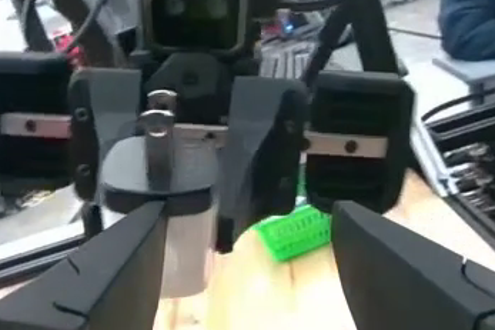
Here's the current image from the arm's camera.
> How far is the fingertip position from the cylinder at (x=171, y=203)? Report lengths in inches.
0.7
